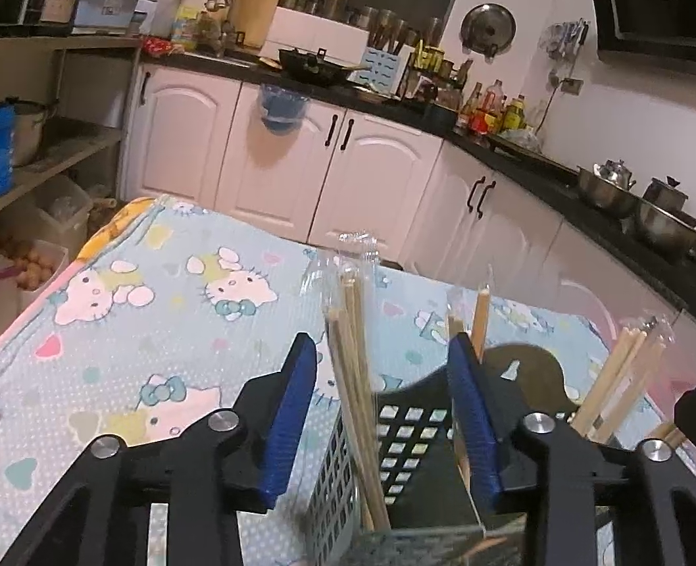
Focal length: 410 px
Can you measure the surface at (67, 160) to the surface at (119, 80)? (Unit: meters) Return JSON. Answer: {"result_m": 0.485}
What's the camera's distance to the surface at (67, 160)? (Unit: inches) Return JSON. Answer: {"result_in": 37.1}
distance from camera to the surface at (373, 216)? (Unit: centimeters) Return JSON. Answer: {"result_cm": 166.5}
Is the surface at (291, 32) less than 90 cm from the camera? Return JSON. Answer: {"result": false}
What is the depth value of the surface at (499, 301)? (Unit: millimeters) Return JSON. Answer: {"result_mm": 630}
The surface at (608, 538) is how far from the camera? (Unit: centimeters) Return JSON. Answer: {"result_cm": 24.7}
